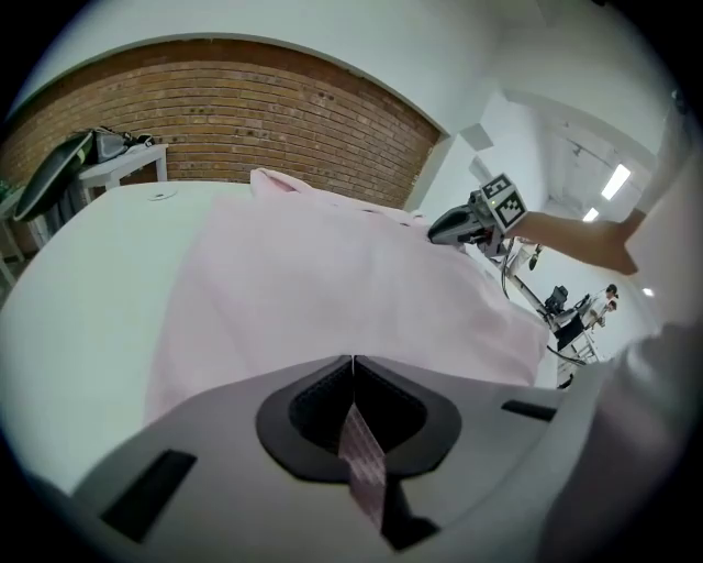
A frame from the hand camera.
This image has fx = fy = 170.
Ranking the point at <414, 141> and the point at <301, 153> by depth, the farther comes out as the point at <414, 141>.
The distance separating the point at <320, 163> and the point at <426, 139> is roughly 1.04 m.
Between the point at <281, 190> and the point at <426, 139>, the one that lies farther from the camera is the point at <426, 139>.
